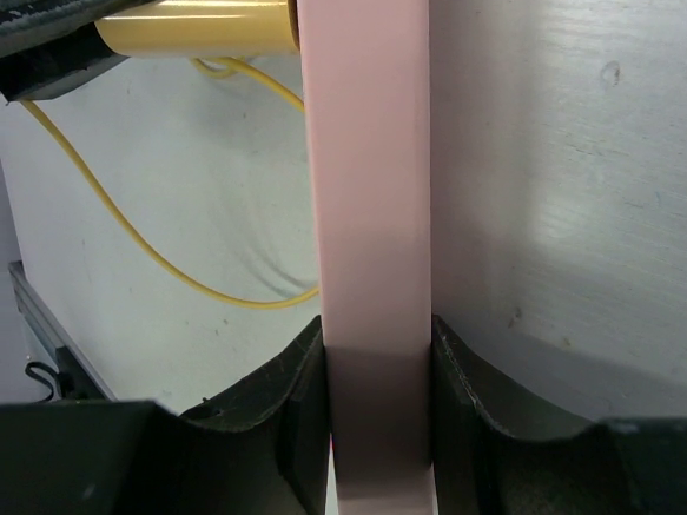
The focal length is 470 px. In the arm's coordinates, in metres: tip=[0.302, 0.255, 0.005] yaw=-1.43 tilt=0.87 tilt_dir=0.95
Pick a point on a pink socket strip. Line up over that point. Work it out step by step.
Pink socket strip: pixel (365, 27)
Going straight down, the gripper lands at: (398, 317)
Error right in the image: about 0.022 m (measured in the arm's xy plane; from this camera angle, the point appears left of the landing spot)
Error up in the image: about 0.081 m
Image right, in the arm's axes = (cos(yaw), sin(yaw)) = (cos(-1.43), sin(-1.43)) = (0.140, -0.990)
Image up, in the arm's axes = (-sin(yaw), cos(yaw)) = (0.990, 0.140)
Move = error right * image right + error up * image up = 0.022 * (0.140, -0.990) + 0.081 * (0.990, 0.140) = (0.083, -0.010) m
New position = tip + move = (0.302, 0.255) + (0.083, -0.010) = (0.385, 0.245) m
Distance to move = sqrt(0.083^2 + (-0.010)^2) = 0.084 m
Lined up to begin with (within 0.02 m)? 0.084 >= 0.02, so no
